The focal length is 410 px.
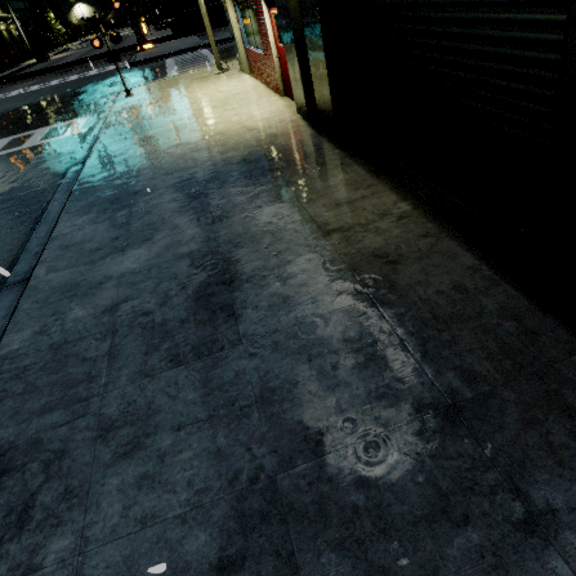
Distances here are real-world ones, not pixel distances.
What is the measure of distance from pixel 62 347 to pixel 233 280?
1832 millimetres

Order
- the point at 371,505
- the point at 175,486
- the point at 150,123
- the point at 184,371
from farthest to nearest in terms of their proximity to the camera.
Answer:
the point at 150,123 → the point at 184,371 → the point at 175,486 → the point at 371,505

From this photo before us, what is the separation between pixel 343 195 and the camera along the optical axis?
5533 millimetres

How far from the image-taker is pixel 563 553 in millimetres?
2140

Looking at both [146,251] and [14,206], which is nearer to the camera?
[146,251]

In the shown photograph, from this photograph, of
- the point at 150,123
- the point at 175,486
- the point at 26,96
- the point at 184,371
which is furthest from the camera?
the point at 26,96

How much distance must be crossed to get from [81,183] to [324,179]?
5.27 meters

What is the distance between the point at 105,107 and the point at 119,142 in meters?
5.77

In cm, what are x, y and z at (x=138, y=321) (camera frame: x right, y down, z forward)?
(-154, 32, 433)

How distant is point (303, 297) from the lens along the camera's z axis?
4.06 m

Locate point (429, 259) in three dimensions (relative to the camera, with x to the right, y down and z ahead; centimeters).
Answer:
(142, -30, 409)

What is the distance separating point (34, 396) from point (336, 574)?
9.78 feet

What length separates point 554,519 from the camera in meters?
2.25

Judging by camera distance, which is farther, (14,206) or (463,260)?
(14,206)

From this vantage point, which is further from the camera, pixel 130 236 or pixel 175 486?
pixel 130 236

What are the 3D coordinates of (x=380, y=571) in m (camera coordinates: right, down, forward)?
(0.48, 1.44, 2.26)

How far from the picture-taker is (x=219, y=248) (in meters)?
5.13

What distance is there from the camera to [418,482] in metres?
2.54

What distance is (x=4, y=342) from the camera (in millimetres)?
4548

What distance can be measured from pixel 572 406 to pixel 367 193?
3486 mm

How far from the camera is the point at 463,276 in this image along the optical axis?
3799mm

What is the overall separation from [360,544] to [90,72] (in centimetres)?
3548

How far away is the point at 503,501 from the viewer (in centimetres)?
237
